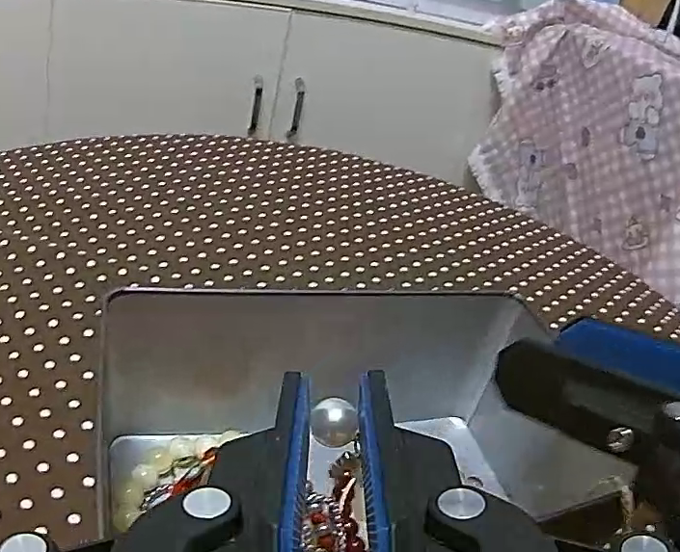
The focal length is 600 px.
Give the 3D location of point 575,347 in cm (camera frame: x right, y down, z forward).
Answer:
(6.6, 2.0, 15.7)

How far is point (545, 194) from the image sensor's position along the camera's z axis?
40.19 inches

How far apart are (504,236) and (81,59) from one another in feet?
2.334

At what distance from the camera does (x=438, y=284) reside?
0.332m

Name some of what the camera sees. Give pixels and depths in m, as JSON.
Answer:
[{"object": "small white pearl", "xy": [334, 421], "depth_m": 0.127}, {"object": "open silver tin", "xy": [289, 340], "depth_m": 0.189}]

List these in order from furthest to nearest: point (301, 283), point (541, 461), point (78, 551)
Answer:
point (301, 283)
point (541, 461)
point (78, 551)

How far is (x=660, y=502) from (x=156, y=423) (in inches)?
6.20

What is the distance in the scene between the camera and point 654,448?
0.094 metres

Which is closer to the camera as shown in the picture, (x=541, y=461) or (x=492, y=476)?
(x=541, y=461)

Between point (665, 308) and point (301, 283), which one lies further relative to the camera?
point (665, 308)

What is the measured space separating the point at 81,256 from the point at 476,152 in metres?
0.922

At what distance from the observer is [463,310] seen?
0.205 metres

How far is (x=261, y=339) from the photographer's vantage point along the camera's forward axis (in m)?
0.185

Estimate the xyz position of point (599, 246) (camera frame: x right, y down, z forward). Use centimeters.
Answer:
(41.6, -4.4, 89.5)

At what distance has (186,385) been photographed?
0.186m

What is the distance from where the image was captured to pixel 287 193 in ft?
1.278

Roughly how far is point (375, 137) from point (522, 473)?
0.888 metres

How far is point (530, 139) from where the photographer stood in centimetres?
103.9
